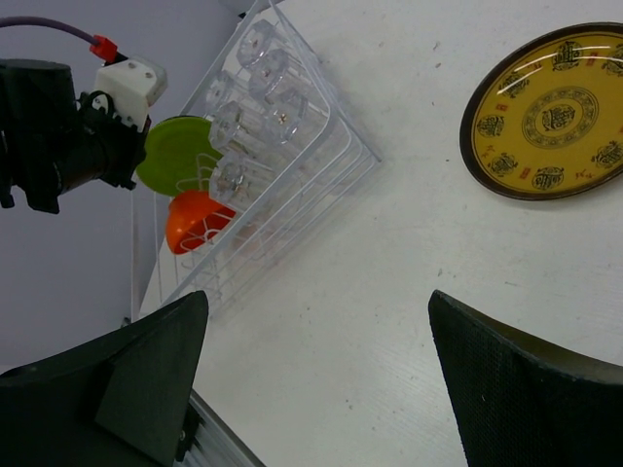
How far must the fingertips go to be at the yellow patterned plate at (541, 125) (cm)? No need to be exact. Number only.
27
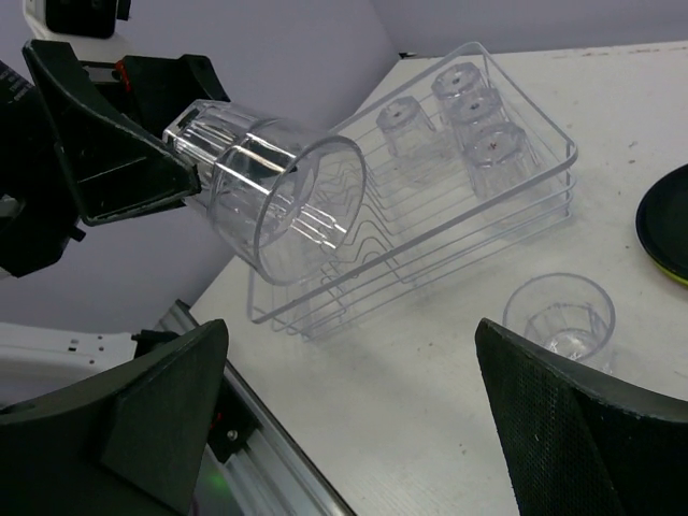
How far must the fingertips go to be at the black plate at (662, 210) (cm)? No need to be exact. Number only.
40
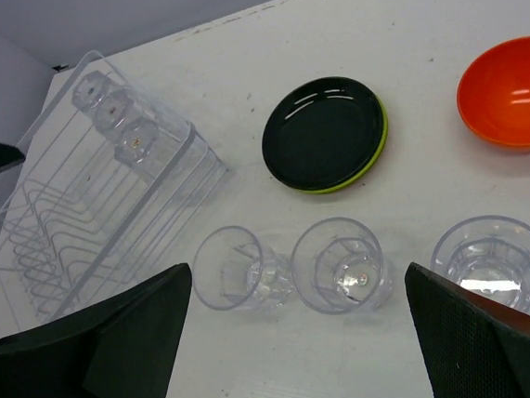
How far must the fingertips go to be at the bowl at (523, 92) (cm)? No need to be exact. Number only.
32
